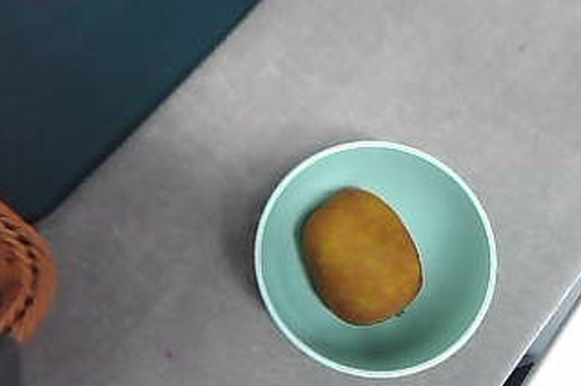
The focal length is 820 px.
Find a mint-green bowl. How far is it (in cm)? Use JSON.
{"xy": [445, 218], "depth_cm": 43.9}
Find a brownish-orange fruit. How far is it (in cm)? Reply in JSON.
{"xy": [360, 252], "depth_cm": 41.9}
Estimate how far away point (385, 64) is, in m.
0.51
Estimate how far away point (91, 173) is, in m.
0.47
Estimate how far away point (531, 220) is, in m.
0.47
